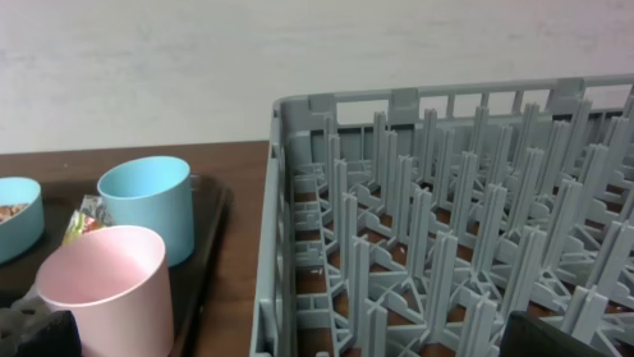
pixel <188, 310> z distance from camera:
12.5 inches.
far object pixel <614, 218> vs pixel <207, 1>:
Pixel <207, 1>.
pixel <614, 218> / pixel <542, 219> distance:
2.5 inches.
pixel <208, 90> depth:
23.2 inches.
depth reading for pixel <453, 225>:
15.0 inches.
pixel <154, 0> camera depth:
21.0 inches.
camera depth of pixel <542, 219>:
15.2 inches.
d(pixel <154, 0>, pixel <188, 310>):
16.3 inches.
